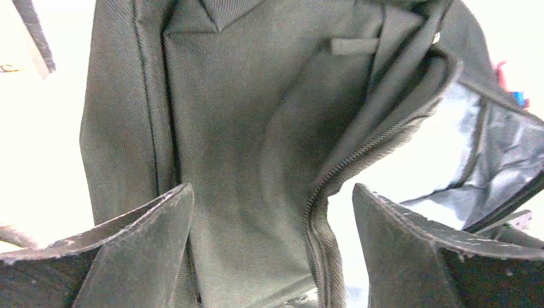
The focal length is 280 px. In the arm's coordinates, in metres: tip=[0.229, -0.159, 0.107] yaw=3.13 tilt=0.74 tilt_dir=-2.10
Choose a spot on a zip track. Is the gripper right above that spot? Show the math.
Zip track: pixel (334, 173)
Where the gripper would land: (246, 167)
Error right in the picture ≈ 0.024 m
Error up in the picture ≈ 0.012 m, after correcting for the viewing angle (in raw pixels, the point is below the landing spot)
Picture right, in the arm's axes = (cos(yaw), sin(yaw)) = (cos(3.13), sin(3.13)) = (-1.000, 0.012)
Picture up, in the arm's axes = (-sin(yaw), cos(yaw)) = (-0.012, -1.000)
Move = error right × picture right + error up × picture up = 0.024 × (-1.000, 0.012) + 0.012 × (-0.012, -1.000) = (-0.024, -0.012) m
Goal = tip + move = (0.229, -0.159) + (-0.024, -0.012) = (0.205, -0.171) m
Length of the move = √((-0.024)² + (-0.012)²) = 0.027 m
Lined up (within 0.02 m)? 0.027 ≥ 0.02, so no
